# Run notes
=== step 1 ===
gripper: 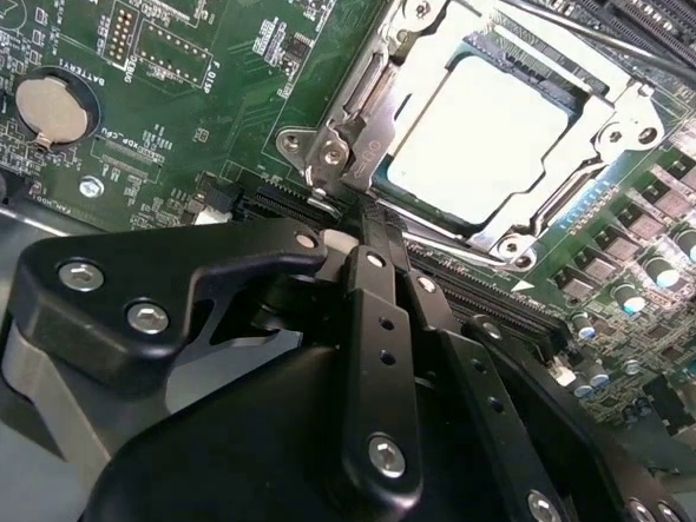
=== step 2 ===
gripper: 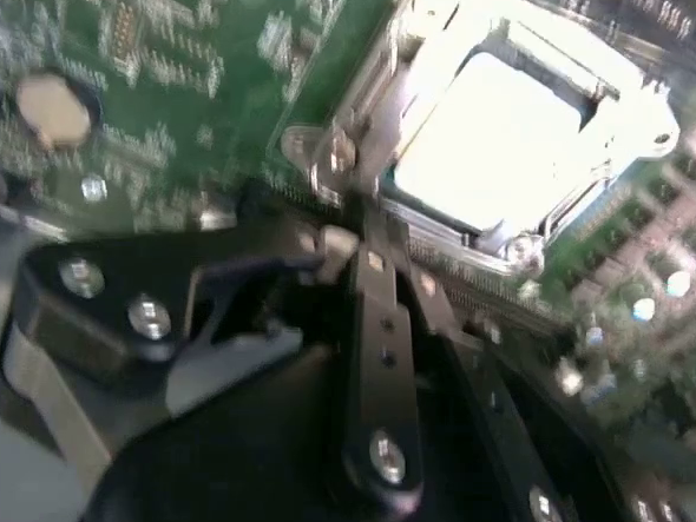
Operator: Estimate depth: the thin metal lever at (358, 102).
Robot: 12.9 centimeters
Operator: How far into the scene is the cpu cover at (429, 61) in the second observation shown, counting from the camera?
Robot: 12.1 centimeters
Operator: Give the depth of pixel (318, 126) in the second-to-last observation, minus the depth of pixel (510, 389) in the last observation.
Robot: 3.7 centimeters
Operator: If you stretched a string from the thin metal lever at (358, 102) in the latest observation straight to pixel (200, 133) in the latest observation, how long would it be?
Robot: 5.0 centimeters
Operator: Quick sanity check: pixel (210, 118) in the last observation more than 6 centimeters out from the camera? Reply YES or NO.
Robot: YES
